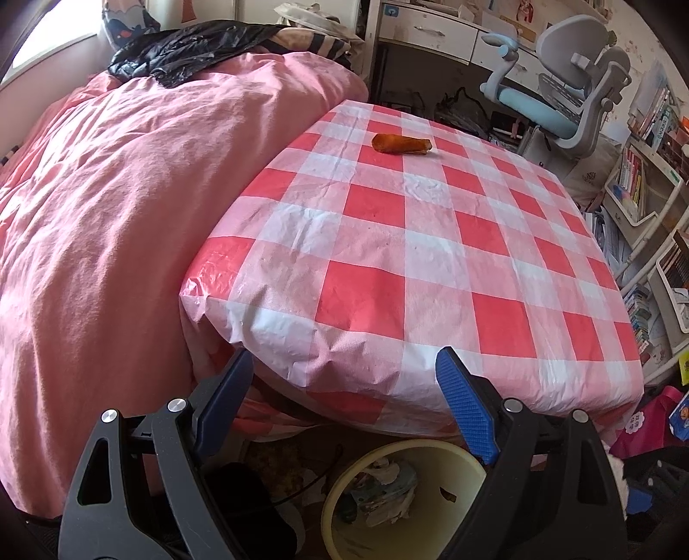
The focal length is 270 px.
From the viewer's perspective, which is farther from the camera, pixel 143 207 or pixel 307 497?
pixel 307 497

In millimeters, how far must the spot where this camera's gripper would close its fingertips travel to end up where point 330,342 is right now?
21

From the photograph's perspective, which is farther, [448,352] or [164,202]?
[164,202]

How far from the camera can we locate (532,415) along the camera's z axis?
0.199ft

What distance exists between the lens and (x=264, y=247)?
0.183 meters

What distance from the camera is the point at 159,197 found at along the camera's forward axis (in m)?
0.170

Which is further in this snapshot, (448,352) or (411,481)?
(411,481)

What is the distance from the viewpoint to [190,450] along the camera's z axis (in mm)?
51

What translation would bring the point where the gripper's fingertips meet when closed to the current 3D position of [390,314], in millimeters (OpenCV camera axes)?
(31, -13, 37)

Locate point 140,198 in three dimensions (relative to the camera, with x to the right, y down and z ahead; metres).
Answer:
(-0.161, -0.065, 0.158)

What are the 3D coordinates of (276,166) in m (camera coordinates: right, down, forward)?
(-0.071, -0.123, 0.262)

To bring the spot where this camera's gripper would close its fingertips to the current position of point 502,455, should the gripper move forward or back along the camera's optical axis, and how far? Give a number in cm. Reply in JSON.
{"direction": "back", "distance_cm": 8.2}

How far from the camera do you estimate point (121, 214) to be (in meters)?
0.149

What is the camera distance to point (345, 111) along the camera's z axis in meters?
0.401

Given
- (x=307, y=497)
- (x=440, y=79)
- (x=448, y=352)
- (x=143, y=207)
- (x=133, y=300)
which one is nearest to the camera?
(x=448, y=352)

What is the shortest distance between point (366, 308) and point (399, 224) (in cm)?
9.7

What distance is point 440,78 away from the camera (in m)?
1.197

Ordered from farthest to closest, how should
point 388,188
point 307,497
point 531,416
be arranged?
1. point 307,497
2. point 388,188
3. point 531,416

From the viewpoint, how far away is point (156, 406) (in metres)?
0.135

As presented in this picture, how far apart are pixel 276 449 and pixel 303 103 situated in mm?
599

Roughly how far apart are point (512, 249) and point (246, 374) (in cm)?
26.1

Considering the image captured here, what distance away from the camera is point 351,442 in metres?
0.443

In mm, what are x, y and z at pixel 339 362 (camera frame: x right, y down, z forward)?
(-2, 48, 149)

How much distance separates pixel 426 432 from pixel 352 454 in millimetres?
310

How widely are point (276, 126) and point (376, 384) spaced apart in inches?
12.50

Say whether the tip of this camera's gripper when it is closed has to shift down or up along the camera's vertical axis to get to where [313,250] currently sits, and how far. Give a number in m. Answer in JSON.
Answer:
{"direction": "up", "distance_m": 0.056}

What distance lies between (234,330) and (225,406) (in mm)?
83
